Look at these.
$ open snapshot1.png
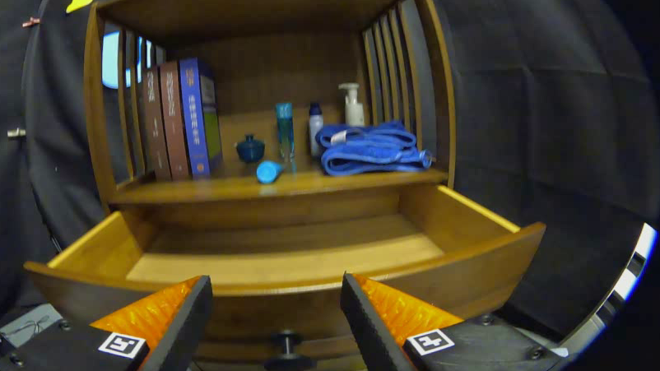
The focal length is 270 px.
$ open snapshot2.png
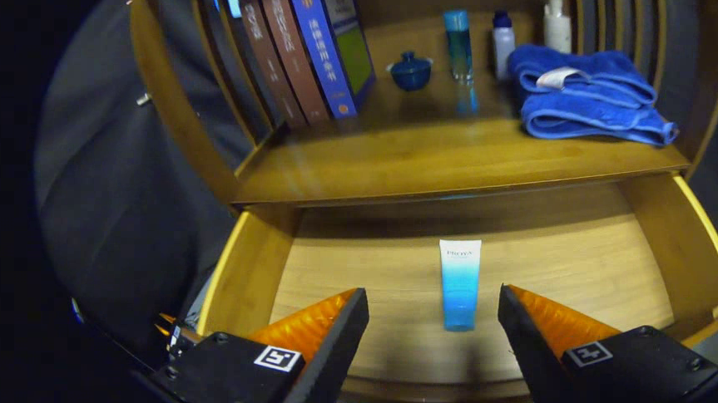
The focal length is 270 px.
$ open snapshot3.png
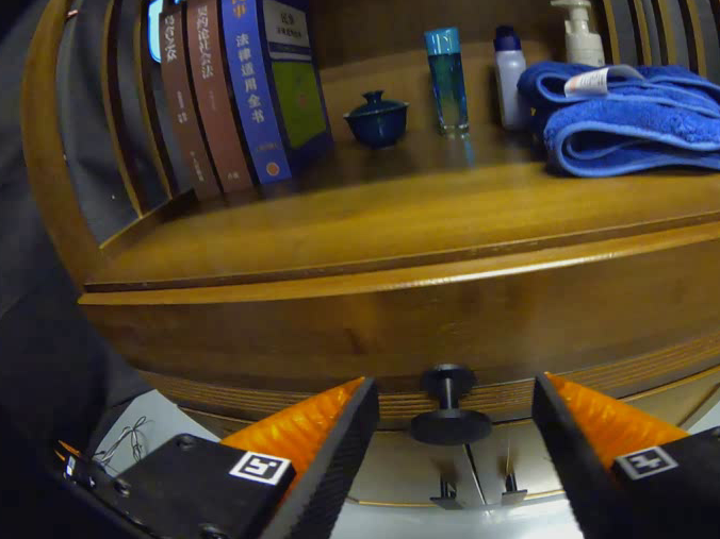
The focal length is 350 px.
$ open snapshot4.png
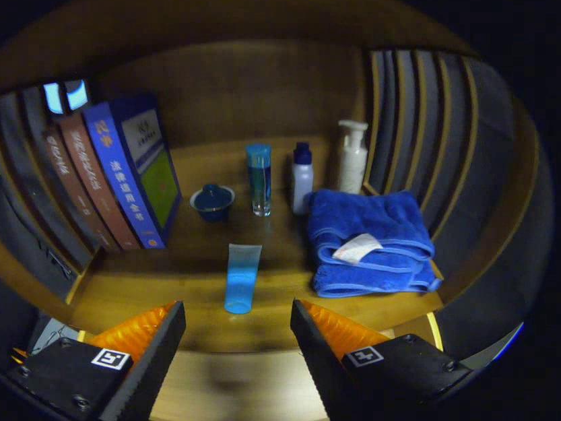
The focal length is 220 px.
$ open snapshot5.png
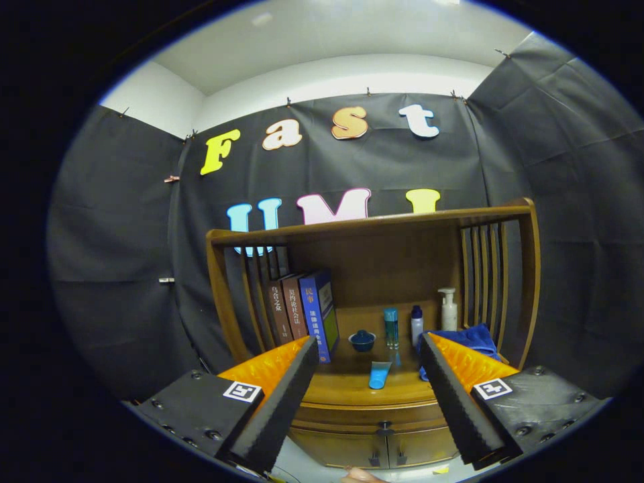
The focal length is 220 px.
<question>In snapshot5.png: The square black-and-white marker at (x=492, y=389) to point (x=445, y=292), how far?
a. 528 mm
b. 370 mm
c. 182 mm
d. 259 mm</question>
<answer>a</answer>
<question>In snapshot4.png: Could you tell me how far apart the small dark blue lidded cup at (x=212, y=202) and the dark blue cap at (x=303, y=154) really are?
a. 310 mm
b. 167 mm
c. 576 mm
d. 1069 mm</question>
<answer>b</answer>
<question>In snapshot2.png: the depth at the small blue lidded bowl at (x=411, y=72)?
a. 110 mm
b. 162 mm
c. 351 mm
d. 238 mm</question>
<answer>c</answer>
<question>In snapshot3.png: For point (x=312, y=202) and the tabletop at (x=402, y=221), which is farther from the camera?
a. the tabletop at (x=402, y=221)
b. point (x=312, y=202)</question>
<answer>b</answer>
